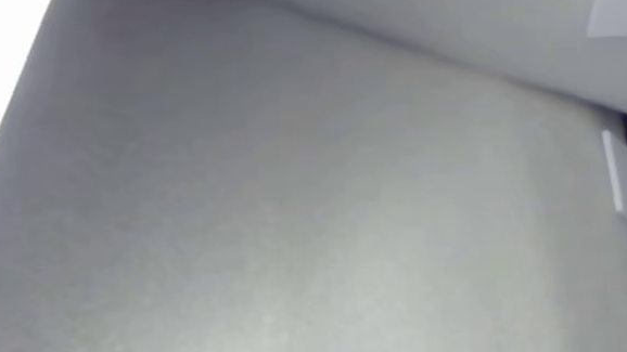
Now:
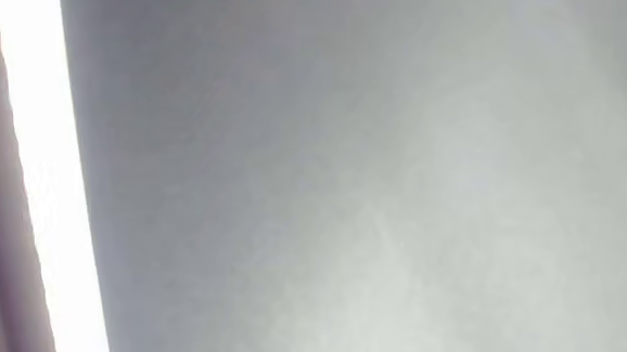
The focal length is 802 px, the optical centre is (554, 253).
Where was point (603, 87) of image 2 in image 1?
[533, 269]
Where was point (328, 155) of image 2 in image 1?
[240, 240]
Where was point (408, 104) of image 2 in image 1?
[340, 220]
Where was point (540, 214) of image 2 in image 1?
out of view
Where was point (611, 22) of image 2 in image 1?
[559, 215]
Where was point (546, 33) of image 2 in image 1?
[496, 203]
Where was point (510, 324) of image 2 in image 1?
out of view
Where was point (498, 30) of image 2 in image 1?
[452, 185]
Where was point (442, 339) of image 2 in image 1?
out of view
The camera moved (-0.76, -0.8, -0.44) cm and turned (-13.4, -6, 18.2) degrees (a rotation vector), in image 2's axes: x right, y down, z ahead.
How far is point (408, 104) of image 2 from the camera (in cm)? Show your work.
Match in image 1: (340, 220)
Lens distortion: small
With the camera's turn undone = (340, 220) rotated by (13.4, 6, -18.2) degrees = (393, 90)
Parallax in x = 393 − 408 = -15 px
Pixels from centre = 393 − 554 = -161 px
Depth = (focal length × move right − pixels from centre × move ahead) / parallax = (802 × (-0.76) − (-161) × (-0.44)) / (-15) = (-609.52 − 70.84) / (-15) = -680.36 / (-15) = 45.4 cm
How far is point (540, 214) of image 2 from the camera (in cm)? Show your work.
Match in image 1: out of view, so can't triangulate
Estimated depth ≈ 46.3 cm
